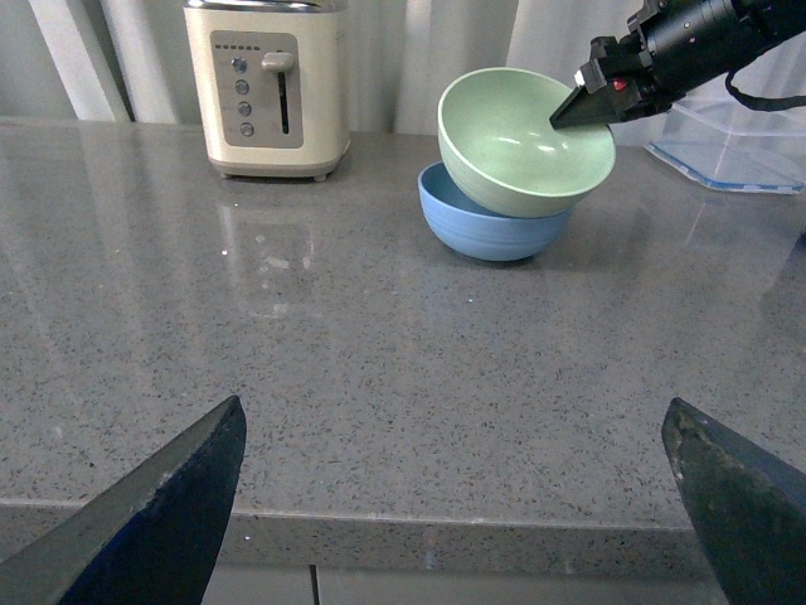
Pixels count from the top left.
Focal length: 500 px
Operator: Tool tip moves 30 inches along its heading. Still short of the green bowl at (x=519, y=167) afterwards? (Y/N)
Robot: N
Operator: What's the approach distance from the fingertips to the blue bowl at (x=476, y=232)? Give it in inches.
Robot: 11.3 inches
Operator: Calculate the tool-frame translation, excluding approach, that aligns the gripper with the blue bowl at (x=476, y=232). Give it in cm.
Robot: 4.8 centimeters right and 7.2 centimeters down
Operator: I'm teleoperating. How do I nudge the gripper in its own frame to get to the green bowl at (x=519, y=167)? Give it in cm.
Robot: 9.5 centimeters right, 4.3 centimeters down and 36.9 centimeters forward
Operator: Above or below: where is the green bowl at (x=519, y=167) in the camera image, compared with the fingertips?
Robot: above
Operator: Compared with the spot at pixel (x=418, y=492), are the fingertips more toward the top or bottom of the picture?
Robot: top
